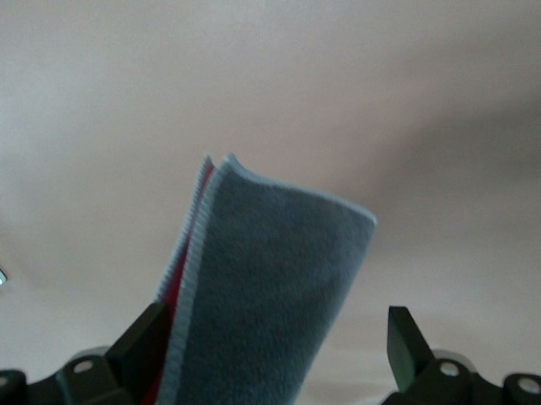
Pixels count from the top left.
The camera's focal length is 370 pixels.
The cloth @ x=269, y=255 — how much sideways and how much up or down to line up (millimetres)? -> In the plane perpendicular to the gripper's axis, the tool must move to align with the cloth @ x=269, y=255 by 8 millimeters left and 18 millimeters up.
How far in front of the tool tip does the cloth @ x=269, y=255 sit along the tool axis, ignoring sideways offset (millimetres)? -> To be level with the cloth @ x=269, y=255, the gripper must still advance 25 millimeters.
